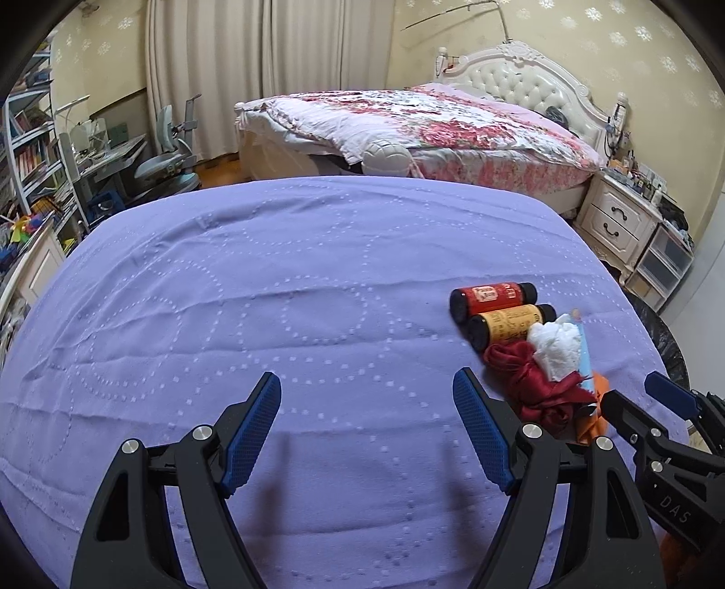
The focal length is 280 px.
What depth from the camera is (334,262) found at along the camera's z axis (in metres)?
0.221

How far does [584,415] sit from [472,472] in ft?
0.247

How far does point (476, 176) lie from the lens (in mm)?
661

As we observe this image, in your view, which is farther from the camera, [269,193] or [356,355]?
[269,193]

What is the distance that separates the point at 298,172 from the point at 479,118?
922mm

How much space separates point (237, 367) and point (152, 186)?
2408 mm

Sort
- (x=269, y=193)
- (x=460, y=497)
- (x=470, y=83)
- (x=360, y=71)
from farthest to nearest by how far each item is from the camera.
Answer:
(x=360, y=71), (x=470, y=83), (x=269, y=193), (x=460, y=497)

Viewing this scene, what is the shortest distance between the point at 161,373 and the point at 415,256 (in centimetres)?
21.3

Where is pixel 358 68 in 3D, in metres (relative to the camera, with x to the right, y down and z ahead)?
(-0.081, -2.484, 2.139)

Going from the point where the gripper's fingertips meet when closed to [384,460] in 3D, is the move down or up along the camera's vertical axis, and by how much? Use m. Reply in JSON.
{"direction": "down", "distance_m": 0.041}

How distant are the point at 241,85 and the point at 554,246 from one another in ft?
9.080

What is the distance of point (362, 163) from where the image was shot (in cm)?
48.0

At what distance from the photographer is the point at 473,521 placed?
0.317ft

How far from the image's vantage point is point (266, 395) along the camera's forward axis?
0.333 feet

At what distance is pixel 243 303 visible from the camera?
185mm

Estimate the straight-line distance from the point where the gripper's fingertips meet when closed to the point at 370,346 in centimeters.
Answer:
3.8

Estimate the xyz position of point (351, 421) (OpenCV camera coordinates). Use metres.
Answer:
(-0.008, 0.060, 0.135)

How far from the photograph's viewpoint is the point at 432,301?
195mm

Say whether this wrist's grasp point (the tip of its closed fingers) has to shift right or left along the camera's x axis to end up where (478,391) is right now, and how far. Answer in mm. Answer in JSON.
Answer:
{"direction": "right", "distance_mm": 42}

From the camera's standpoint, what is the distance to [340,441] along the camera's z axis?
12.7cm

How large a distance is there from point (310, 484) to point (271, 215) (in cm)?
24.9

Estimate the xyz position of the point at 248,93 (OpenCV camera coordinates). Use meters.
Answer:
(-1.085, -1.934, 1.830)

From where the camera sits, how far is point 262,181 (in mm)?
332

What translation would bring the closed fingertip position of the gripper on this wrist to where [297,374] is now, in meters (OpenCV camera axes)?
(-0.039, 0.005, 0.021)

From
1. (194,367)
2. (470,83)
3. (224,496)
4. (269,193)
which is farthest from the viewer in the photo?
(470,83)

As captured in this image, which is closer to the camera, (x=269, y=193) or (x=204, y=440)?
(x=204, y=440)

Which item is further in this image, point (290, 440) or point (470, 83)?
point (470, 83)
